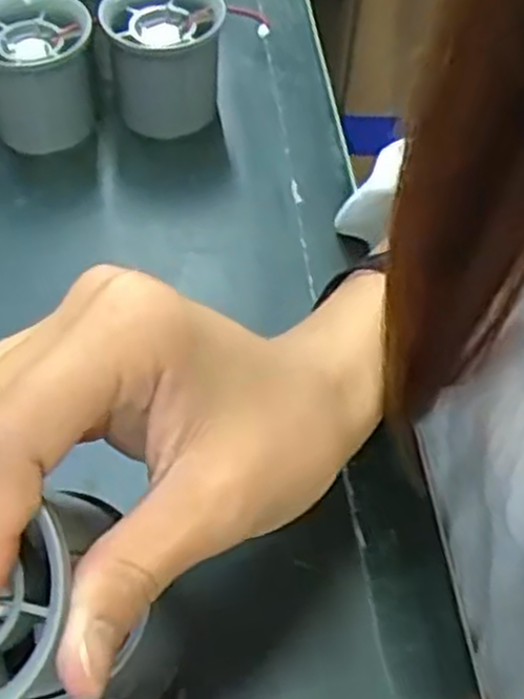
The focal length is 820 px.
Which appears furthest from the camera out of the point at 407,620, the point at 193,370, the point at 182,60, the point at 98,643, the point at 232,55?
the point at 232,55

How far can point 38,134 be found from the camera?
1.415 ft

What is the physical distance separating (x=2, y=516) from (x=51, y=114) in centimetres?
31.2

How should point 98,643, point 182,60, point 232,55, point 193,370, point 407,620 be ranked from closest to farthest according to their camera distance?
1. point 98,643
2. point 193,370
3. point 407,620
4. point 182,60
5. point 232,55

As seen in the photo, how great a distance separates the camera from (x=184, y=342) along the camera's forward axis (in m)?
0.175

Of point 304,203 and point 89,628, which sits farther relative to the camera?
point 304,203

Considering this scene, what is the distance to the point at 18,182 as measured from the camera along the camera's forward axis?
380mm

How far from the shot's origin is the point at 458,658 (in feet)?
0.852

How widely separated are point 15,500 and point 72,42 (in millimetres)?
268

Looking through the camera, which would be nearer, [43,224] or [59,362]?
[59,362]

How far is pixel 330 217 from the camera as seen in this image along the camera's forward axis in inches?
14.36

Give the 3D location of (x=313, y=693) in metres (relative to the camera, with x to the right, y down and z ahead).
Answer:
(0.016, 0.109, 0.258)

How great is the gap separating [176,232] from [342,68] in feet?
0.809

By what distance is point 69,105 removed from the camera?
0.417 m

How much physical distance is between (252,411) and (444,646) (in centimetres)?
12.4

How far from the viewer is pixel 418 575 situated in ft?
0.901

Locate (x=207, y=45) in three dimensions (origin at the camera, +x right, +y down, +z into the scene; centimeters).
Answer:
(-2.5, -13.4, 36.4)

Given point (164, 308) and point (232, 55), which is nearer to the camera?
point (164, 308)

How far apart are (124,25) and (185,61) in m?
0.039

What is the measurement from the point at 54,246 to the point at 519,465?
0.241m

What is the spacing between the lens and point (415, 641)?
25.8 centimetres

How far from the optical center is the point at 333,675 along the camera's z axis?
0.261 meters

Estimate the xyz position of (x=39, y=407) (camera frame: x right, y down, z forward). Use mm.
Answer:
(-44, 11, 158)
